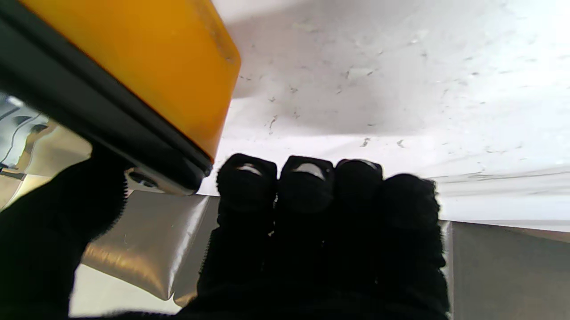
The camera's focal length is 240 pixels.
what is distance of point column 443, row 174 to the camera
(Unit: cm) 20.3
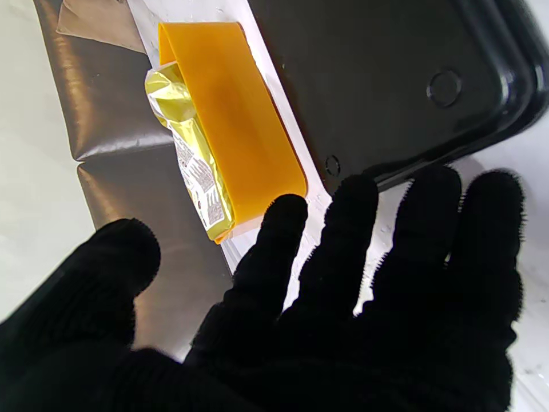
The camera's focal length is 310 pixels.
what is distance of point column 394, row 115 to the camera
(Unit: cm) 12.3
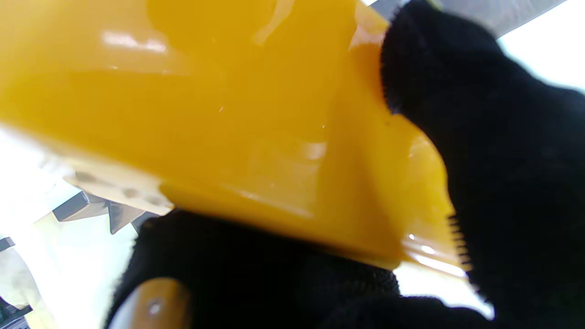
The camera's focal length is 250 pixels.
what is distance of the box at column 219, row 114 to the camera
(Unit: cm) 6.3
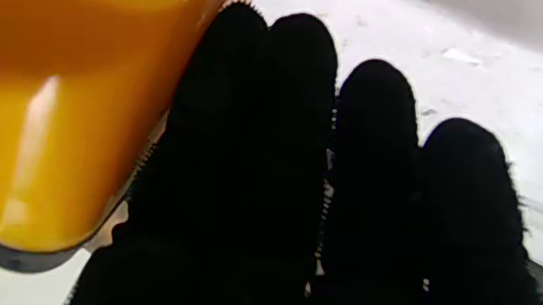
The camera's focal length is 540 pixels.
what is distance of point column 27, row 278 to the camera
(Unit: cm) 46.0
